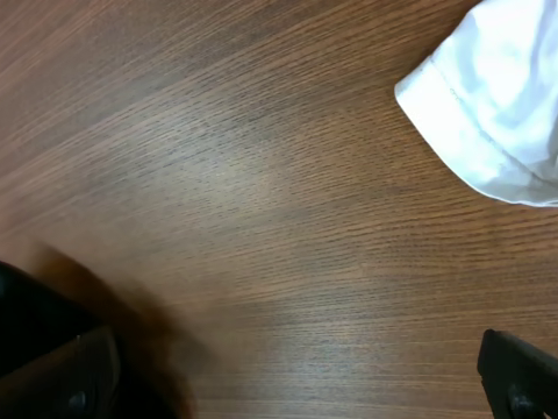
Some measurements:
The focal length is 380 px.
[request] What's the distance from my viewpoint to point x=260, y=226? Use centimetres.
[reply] 24.1 cm
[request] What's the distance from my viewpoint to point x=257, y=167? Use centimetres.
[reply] 22.9 cm
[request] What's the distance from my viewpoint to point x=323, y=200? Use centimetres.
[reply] 21.7 cm
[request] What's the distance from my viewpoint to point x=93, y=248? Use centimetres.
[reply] 31.7 cm
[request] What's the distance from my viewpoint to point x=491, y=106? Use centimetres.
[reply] 16.0 cm
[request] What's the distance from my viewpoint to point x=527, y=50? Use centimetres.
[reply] 14.9 cm
